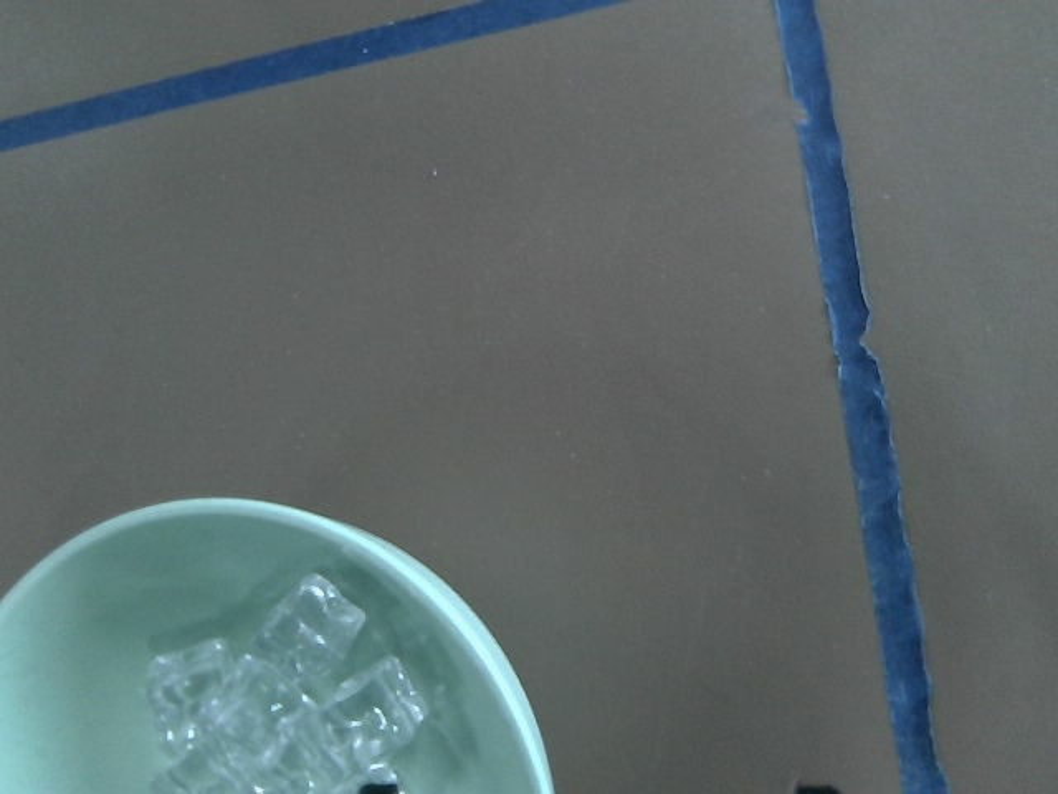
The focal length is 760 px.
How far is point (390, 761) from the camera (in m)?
0.19
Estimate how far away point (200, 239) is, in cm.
22.2
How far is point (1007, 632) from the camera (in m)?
0.17
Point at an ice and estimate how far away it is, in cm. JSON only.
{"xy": [376, 710], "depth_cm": 19.3}
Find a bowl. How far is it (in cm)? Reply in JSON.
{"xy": [174, 574], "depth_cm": 18.7}
